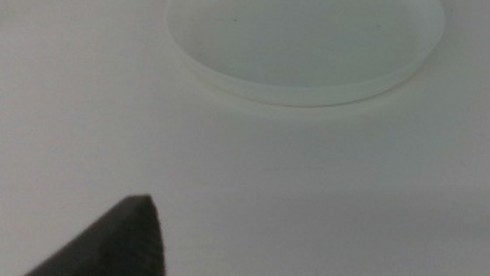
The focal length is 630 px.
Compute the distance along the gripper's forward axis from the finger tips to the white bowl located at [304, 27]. Approximately 0.317 m.
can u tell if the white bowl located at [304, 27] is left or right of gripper Left, no doubt.
